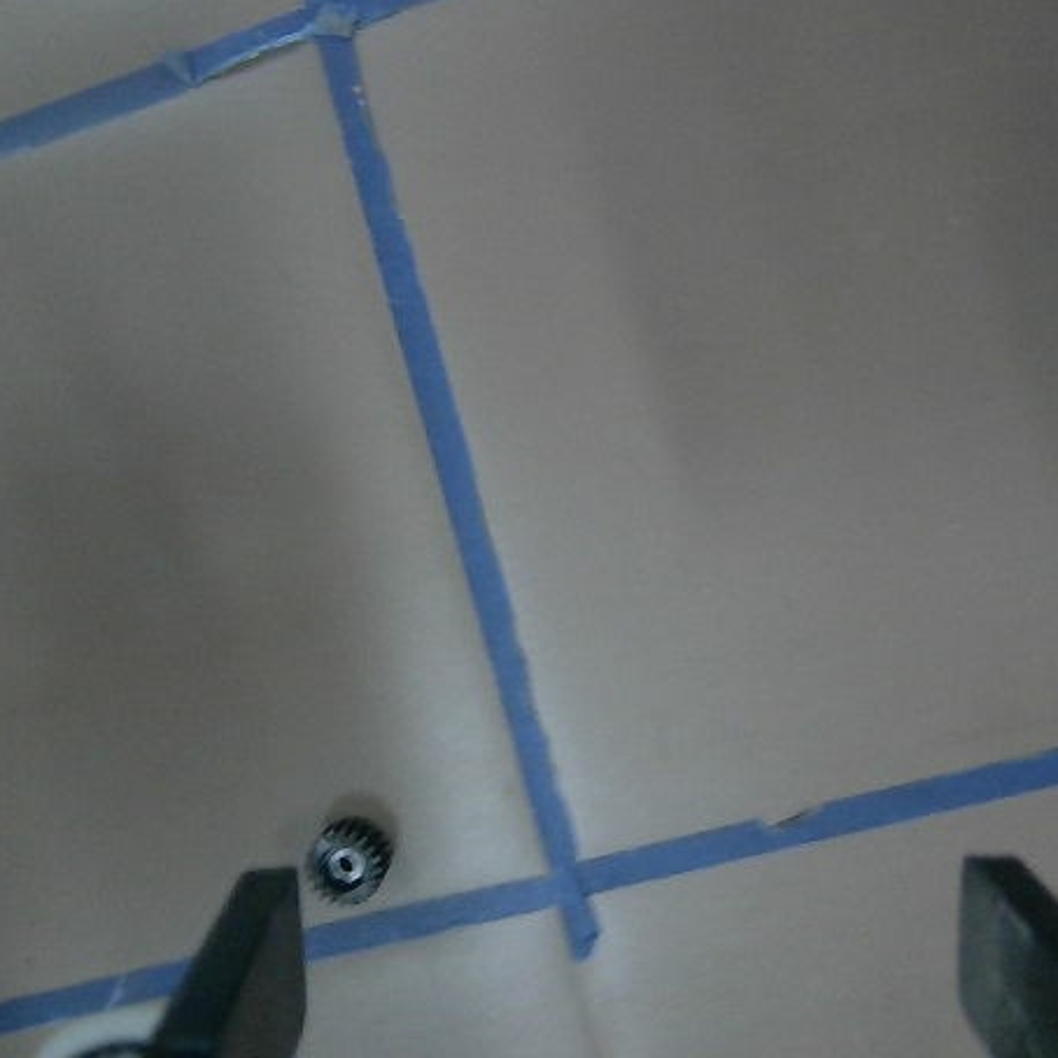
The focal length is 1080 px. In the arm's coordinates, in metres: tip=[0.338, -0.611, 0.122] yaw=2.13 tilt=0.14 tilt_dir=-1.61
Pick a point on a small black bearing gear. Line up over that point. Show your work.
Small black bearing gear: at (355, 849)
Where the gripper would land: (647, 696)
Error right in the image ≈ -0.082 m
Error up in the image ≈ -0.043 m
Image right, in the arm's axes = (cos(yaw), sin(yaw)) = (cos(2.13), sin(2.13)) = (-0.531, 0.848)
Image up, in the arm's axes = (-sin(yaw), cos(yaw)) = (-0.848, -0.531)
Move = error right * image right + error up * image up = -0.082 * (-0.531, 0.848) + (-0.043) * (-0.848, -0.531) = (0.080, -0.047) m
New position = tip + move = (0.338, -0.611) + (0.080, -0.047) = (0.418, -0.658) m
Distance to move = sqrt(0.080^2 + (-0.047)^2) = 0.093 m
Lined up already (within 0.02 m)? 0.093 >= 0.02, so no
